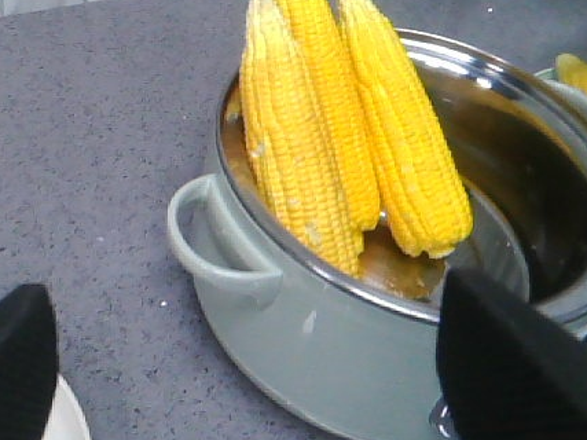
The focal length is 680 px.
The camera's distance to pixel <187, 179> is greater than its distance to pixel <490, 380> by forty-three centimetres.
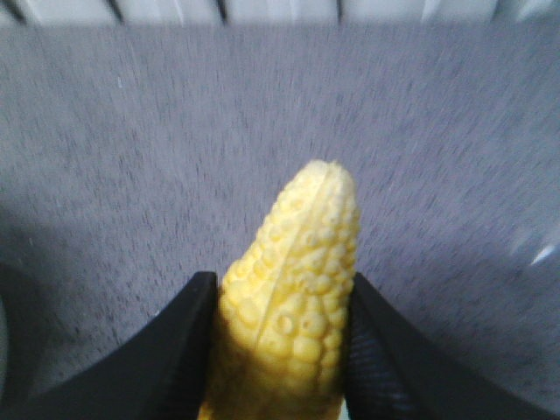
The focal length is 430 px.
The camera's distance to pixel <444, 176> is greater than its distance to pixel <353, 209> by twenty-six centimetres.
